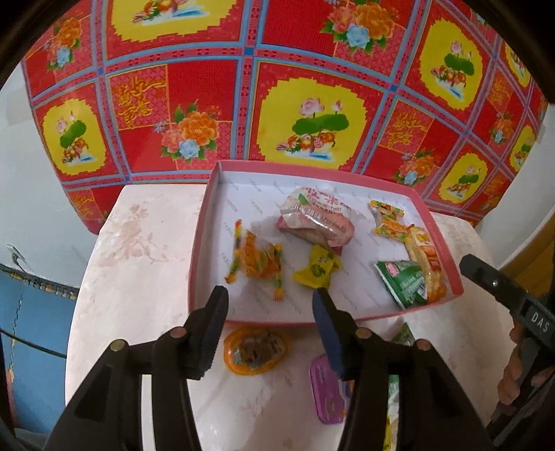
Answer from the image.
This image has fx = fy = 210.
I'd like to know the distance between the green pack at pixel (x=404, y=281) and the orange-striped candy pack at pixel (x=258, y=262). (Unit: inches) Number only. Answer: 5.3
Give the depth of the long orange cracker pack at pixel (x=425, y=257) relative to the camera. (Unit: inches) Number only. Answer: 7.6
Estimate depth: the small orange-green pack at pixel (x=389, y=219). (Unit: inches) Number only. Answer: 8.6
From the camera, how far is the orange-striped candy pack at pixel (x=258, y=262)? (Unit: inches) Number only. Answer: 6.6
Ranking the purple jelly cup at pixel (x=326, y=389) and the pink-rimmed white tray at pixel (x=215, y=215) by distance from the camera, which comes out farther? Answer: pink-rimmed white tray
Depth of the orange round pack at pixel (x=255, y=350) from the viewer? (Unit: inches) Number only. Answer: 5.1
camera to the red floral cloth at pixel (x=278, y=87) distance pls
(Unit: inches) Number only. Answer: 6.4
